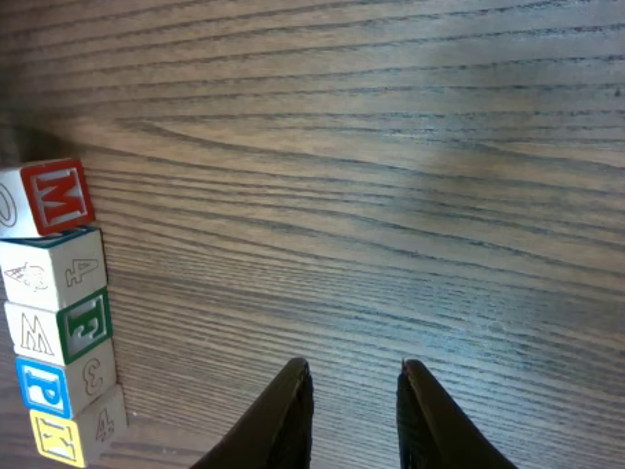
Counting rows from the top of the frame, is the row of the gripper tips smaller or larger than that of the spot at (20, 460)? smaller
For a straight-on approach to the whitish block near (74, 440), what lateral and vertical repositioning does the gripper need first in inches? 5.5 to the left; 4.8 down
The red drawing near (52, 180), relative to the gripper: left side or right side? left
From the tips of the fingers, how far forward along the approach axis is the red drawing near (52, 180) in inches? 4.3
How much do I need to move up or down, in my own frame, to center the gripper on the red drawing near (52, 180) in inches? 0.3 up
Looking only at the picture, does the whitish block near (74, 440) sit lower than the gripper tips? yes
